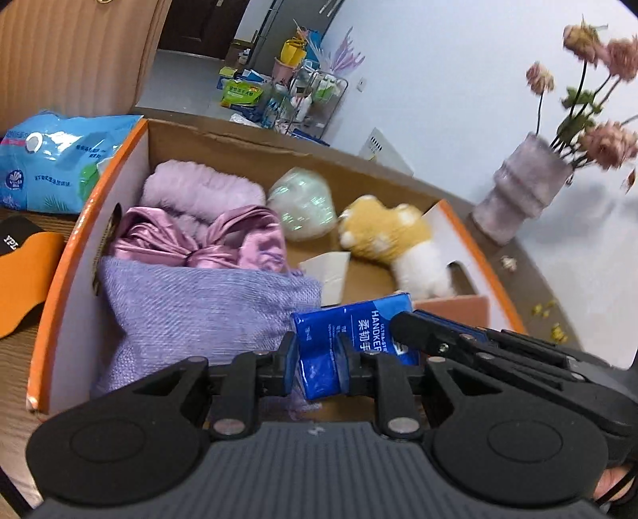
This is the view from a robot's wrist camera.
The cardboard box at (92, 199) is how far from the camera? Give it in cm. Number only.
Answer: 11.9
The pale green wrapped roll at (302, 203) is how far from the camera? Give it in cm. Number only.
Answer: 23.7
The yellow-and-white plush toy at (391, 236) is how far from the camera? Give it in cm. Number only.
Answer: 27.4
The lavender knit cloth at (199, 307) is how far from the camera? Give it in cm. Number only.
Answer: 13.8
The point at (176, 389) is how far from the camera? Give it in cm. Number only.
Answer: 7.1
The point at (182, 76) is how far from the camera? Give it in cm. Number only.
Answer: 245.1
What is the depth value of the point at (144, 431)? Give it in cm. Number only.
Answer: 5.0
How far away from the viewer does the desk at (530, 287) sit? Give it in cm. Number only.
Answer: 49.7
